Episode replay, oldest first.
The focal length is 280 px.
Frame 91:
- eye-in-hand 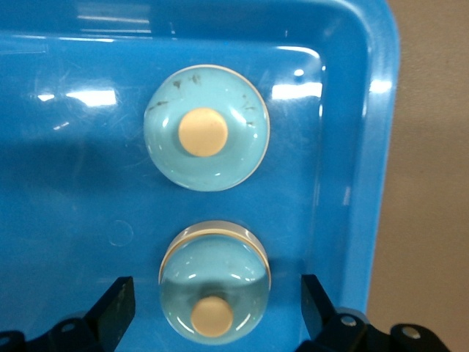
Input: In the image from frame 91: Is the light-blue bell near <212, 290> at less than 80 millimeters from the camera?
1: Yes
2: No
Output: 2
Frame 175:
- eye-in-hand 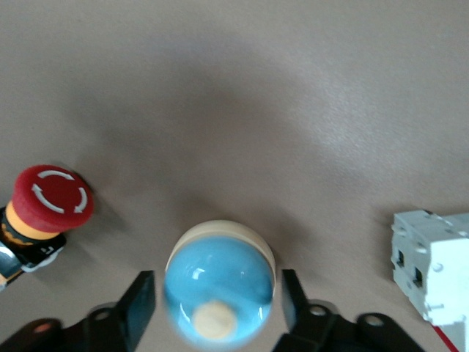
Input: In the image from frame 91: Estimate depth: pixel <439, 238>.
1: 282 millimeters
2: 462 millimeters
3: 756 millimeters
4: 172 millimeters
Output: 4
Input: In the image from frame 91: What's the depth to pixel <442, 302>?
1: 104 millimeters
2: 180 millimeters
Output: 2
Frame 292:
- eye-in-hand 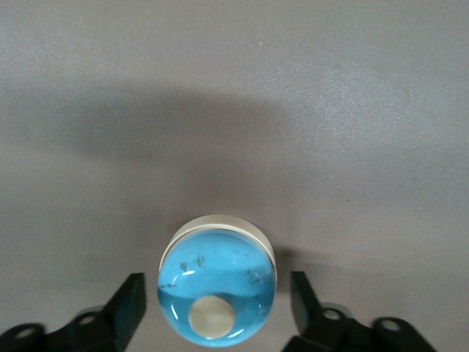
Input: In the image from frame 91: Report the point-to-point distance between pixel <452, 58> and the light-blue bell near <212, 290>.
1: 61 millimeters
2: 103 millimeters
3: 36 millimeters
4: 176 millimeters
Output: 4
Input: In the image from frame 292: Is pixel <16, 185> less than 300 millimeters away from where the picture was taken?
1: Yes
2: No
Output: 1
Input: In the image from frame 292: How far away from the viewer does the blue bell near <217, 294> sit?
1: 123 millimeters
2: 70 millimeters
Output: 1
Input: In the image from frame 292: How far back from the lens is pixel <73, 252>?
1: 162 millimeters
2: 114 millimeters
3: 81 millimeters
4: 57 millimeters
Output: 1
